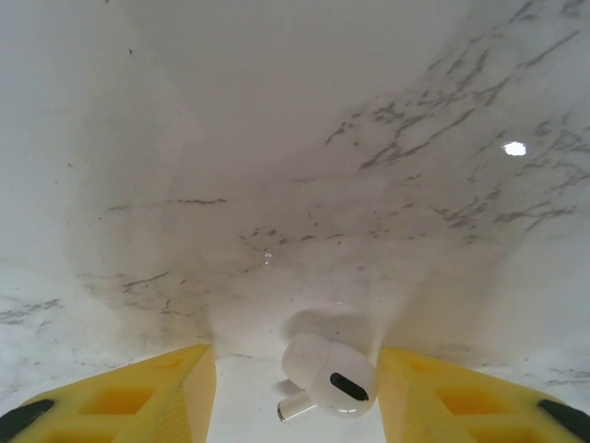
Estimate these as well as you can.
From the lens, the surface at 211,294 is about 3.3 inches away.
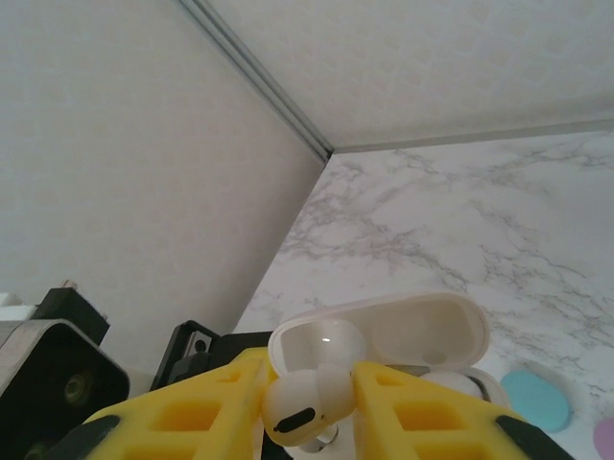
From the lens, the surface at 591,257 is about 15.7 inches away.
